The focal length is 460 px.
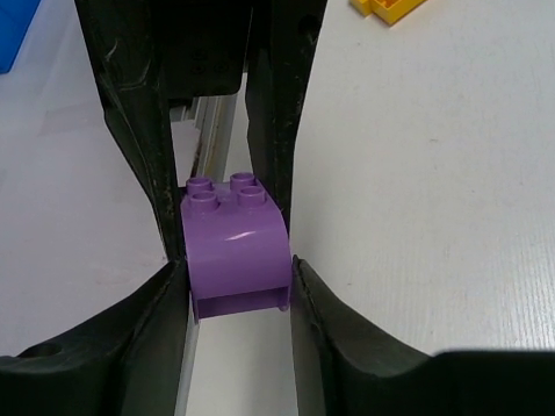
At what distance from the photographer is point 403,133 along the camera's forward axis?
16.26 inches

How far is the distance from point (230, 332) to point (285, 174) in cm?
26.3

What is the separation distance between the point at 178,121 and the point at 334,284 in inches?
10.75

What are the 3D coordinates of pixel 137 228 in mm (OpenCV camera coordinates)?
(-148, 22, 477)

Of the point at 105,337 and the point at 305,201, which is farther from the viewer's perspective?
the point at 305,201

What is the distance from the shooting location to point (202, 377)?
38.5 cm

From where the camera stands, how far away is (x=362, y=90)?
1.474 ft

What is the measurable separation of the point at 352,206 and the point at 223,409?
20.2 centimetres

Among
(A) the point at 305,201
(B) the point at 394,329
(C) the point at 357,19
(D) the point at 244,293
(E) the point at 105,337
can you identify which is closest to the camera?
(E) the point at 105,337

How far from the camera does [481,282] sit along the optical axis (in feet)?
1.105

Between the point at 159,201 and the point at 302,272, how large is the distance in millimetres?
57

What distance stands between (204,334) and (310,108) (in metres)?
0.242

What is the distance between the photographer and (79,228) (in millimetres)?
509

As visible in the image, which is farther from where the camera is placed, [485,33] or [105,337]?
[485,33]

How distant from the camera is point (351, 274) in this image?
375 mm

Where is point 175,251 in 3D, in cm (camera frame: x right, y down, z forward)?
(-3.6, 1.5, 16.1)

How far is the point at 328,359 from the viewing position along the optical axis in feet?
0.241

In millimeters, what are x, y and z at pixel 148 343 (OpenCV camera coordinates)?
(-25, 26, 86)

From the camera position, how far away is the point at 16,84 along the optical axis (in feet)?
2.281

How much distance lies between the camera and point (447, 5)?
45.4 centimetres

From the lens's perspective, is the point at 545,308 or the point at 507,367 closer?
the point at 507,367

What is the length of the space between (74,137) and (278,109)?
0.505 metres

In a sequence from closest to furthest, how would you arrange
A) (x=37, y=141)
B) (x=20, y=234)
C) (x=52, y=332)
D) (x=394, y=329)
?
(x=394, y=329) < (x=52, y=332) < (x=20, y=234) < (x=37, y=141)
